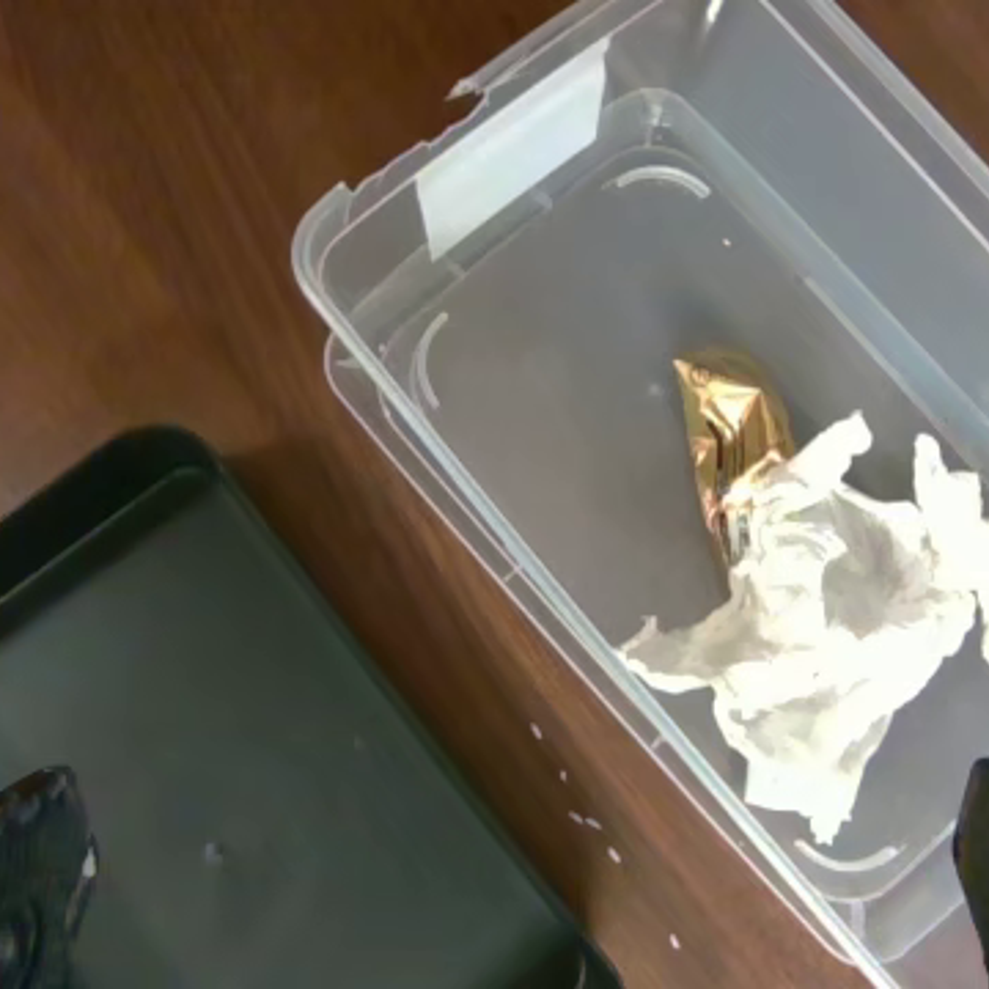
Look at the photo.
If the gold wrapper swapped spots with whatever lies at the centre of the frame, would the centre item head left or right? right
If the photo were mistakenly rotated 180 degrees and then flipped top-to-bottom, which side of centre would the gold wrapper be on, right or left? left
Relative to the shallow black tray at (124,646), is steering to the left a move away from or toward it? toward
